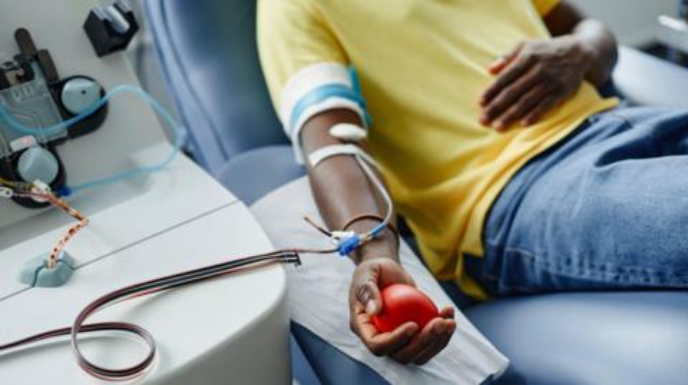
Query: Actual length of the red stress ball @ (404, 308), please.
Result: 2.7 inches.
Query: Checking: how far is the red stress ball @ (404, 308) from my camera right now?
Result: 40.5 inches.
